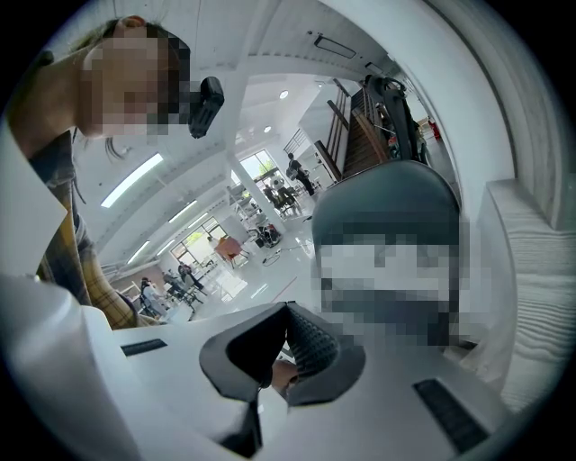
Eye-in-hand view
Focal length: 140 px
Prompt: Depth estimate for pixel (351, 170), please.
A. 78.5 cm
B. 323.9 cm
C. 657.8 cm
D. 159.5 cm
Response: B

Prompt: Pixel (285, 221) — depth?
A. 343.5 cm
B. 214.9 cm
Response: A

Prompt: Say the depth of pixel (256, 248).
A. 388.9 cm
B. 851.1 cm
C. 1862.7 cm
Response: A

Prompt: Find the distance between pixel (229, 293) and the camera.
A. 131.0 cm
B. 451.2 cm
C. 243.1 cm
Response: C

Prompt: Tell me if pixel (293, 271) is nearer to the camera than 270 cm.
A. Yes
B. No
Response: A

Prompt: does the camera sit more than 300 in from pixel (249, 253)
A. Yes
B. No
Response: B

